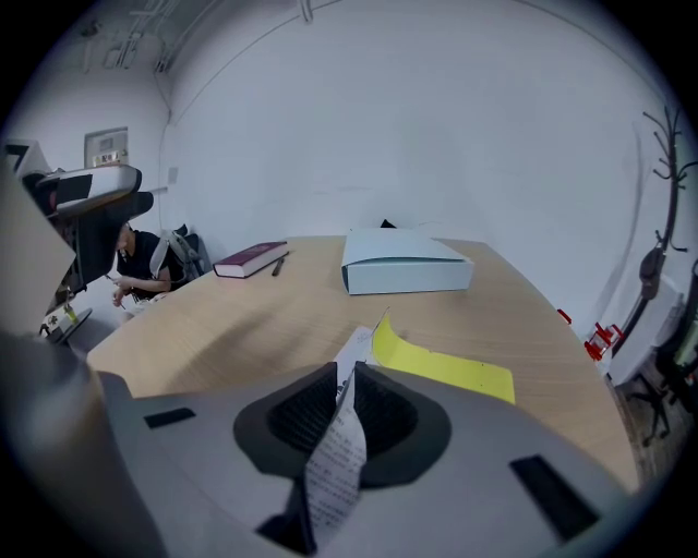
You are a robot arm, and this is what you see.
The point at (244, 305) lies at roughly 0.300 m from the camera.
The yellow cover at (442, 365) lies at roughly 0.147 m from the camera.
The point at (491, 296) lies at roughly 0.254 m from the camera.
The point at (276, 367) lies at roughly 0.175 m from the camera.
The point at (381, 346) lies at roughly 0.173 m from the camera.
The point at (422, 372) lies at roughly 0.147 m from the camera.
